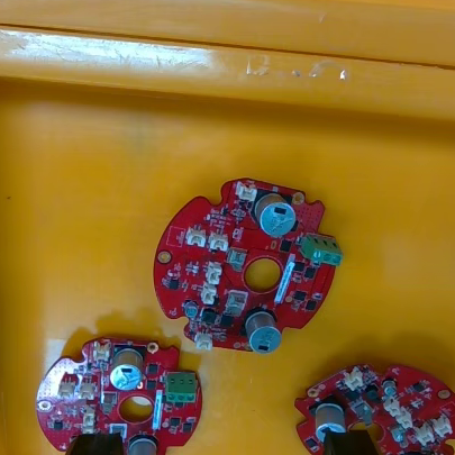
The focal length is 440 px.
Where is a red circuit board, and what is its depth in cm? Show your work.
Position in the image: (90, 389)
Endpoints: (38, 390), (200, 408)
Size in pixels = √((200 - 38)² + (408 - 390)²) = 163 px
True size ≈ 9.1 cm
Depth = focal length × true size / size in pixels = 440 × 9.1 / 163 = 24.6 cm
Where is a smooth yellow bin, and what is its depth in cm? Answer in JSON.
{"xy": [376, 60], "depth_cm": 13.8}
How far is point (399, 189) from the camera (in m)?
0.213
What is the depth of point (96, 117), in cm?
20.6
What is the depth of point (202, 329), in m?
0.228
